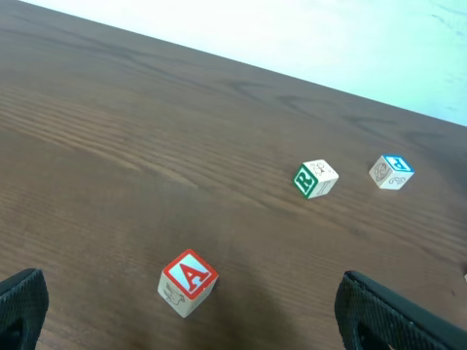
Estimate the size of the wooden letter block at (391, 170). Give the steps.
Physical size ≈ 4.2 cm
Edge pixels: (379, 186), (402, 158)
Size in the image = √((402 - 379)² + (186 - 158)²) = 36 px
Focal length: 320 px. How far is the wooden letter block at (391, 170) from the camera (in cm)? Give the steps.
Distance from the camera = focal length · physical size / size in the image = 320 · 4.2 / 36 = 37.3 cm
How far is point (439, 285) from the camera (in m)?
0.292
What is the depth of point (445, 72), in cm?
53.4
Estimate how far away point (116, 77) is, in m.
0.455
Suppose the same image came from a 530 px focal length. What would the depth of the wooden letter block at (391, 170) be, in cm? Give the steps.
Distance from the camera = focal length · physical size / size in the image = 530 · 4.2 / 36 = 61.8 cm
